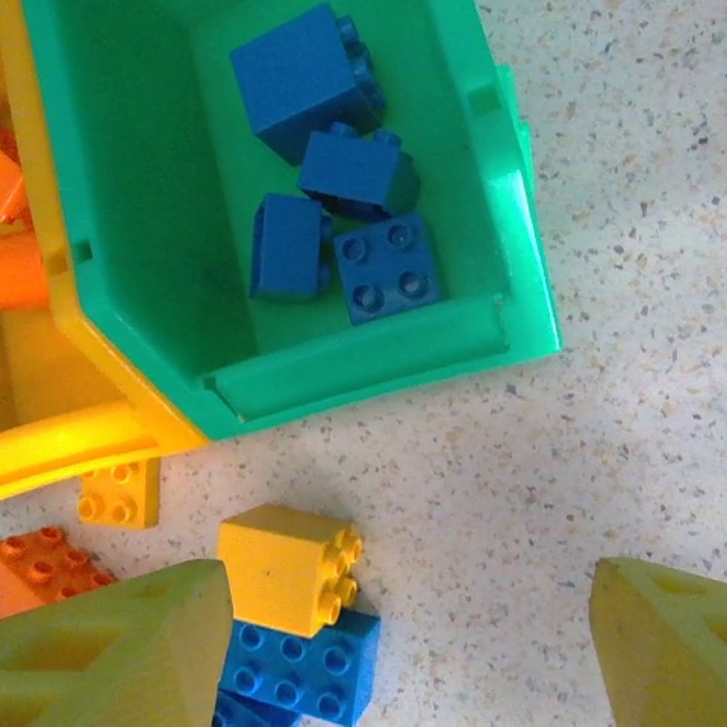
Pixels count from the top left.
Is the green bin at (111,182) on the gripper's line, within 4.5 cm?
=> no
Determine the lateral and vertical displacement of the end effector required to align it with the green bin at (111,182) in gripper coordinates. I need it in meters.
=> Move 0.085 m left and 0.046 m up.
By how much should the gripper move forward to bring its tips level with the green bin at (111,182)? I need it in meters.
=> 0.106 m ahead.
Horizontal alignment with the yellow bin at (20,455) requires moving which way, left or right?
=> Left.
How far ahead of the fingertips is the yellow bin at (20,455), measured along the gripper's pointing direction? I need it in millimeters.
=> Around 108 mm forward.
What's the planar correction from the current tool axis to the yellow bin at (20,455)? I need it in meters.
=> You'd move 0.139 m left and 0.049 m down.
